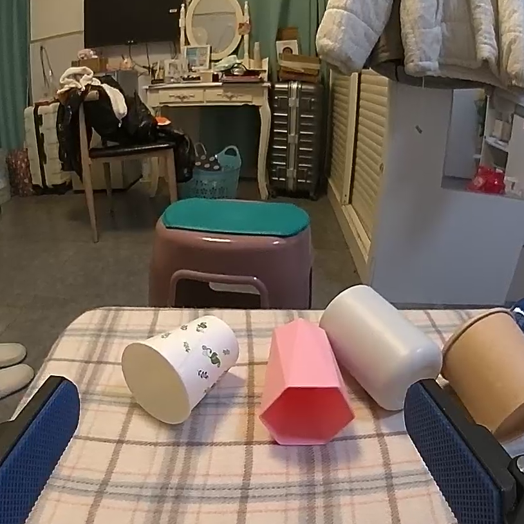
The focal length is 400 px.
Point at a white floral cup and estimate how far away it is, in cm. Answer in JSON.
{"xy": [180, 367], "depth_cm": 27.4}
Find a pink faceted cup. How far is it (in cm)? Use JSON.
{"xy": [304, 383], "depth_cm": 25.7}
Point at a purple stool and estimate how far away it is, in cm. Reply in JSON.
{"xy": [233, 250], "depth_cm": 73.7}
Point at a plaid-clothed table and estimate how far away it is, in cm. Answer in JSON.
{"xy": [243, 523], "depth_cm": 21.8}
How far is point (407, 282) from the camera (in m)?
1.316
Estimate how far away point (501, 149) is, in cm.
129.8
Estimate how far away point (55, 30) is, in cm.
235.4
